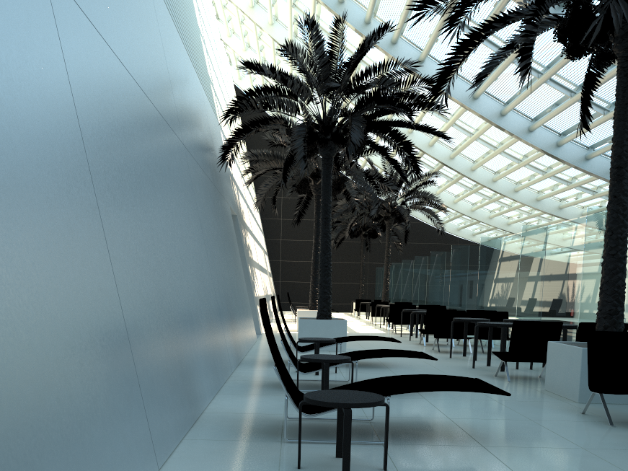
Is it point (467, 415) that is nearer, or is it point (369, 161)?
point (467, 415)

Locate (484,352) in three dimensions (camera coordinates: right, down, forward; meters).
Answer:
(3.68, 2.50, 13.48)

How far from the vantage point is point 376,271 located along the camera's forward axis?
117 feet

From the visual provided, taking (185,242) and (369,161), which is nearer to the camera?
(185,242)

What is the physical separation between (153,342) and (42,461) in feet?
7.64

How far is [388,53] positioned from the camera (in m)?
20.0

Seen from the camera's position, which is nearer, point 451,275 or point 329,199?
point 329,199

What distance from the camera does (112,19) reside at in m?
6.08

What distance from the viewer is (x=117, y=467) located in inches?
125

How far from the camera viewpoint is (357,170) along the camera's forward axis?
59.0ft

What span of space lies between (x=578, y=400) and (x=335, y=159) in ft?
31.8

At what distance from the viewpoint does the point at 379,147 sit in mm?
14522

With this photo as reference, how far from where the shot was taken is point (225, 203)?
1426cm

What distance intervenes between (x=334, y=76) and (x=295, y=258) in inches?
995

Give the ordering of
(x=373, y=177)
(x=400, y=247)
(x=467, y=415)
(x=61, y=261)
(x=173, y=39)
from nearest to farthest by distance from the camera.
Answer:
(x=61, y=261) < (x=467, y=415) < (x=173, y=39) < (x=373, y=177) < (x=400, y=247)

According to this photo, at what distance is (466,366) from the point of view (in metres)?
10.6

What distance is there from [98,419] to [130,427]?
0.54m

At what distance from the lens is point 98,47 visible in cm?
521

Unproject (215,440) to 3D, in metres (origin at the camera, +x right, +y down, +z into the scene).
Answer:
(-0.80, 1.63, 4.85)

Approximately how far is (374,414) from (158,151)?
3551 millimetres

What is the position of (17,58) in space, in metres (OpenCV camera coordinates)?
(-1.47, -0.86, 3.32)

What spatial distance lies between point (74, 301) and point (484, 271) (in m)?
13.8

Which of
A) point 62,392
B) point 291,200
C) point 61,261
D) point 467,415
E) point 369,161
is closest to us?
point 62,392
